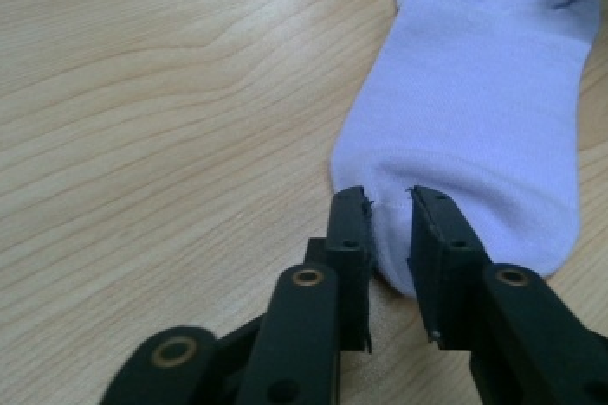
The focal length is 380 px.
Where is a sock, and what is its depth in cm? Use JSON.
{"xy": [461, 127], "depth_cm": 12.5}
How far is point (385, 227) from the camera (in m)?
0.10
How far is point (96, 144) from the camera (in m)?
0.12
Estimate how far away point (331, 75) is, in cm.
14.7
